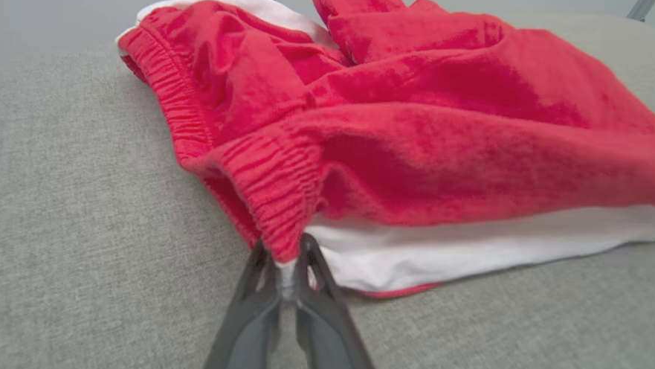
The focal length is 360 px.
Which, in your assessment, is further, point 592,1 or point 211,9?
point 592,1

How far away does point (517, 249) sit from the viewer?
0.151 meters

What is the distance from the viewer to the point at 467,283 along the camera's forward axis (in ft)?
0.456

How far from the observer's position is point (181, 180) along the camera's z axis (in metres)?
0.151

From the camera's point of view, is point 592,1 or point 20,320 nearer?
point 20,320

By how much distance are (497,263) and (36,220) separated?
177mm

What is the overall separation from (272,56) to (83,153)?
0.312ft

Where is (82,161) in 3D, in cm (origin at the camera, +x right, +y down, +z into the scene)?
(-10.8, -1.1, 15.2)

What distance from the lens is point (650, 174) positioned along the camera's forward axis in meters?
0.162

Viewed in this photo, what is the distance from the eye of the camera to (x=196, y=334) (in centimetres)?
10.6

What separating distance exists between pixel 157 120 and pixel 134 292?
0.326 feet

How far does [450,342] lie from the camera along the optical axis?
12.0 centimetres

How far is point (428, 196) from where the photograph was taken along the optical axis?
13.8cm

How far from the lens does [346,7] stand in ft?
0.710

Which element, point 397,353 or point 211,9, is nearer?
point 397,353

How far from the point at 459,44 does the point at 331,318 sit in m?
0.165

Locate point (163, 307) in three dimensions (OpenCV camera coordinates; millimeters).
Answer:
(-53, 40, 110)

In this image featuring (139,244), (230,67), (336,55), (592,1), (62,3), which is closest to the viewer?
(139,244)

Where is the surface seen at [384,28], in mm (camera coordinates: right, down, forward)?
(28, -78, 194)

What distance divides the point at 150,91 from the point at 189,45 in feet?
0.173

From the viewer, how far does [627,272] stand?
15.7 centimetres

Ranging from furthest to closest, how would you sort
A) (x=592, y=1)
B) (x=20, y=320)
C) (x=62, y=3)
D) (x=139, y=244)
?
(x=592, y=1), (x=62, y=3), (x=139, y=244), (x=20, y=320)

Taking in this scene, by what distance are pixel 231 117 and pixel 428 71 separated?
92 millimetres
